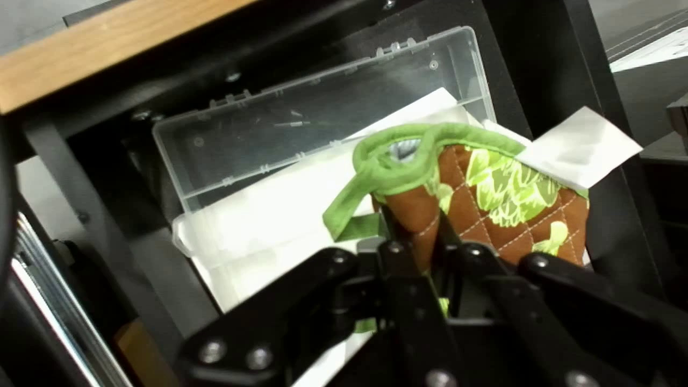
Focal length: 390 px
depth of the spot at [381, 127] ... 25.4 cm
the spot at [192, 342] camera distance ... 8.5 cm
distant one of the spot at [136, 302], the spot at [189, 287] ... The spot at [189, 287]
